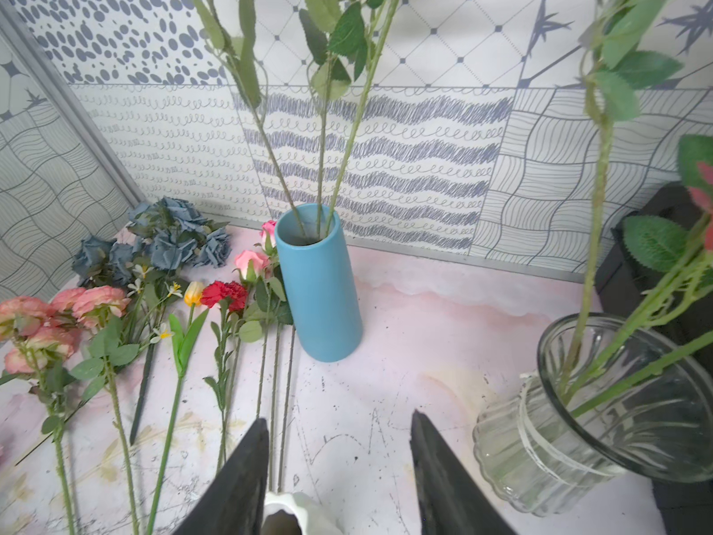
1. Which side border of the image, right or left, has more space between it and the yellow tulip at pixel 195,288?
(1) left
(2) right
(2) right
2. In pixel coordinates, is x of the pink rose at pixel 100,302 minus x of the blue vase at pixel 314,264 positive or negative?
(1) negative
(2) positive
(1) negative
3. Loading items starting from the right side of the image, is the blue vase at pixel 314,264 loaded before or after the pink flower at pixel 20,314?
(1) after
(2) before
(2) before
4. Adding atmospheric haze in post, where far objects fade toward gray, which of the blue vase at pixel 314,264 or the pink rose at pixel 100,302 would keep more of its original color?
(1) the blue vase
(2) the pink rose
(1) the blue vase
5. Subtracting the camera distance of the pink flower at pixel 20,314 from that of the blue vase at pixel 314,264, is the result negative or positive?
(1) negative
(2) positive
(1) negative
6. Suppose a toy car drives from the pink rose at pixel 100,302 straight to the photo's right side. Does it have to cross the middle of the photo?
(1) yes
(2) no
(1) yes
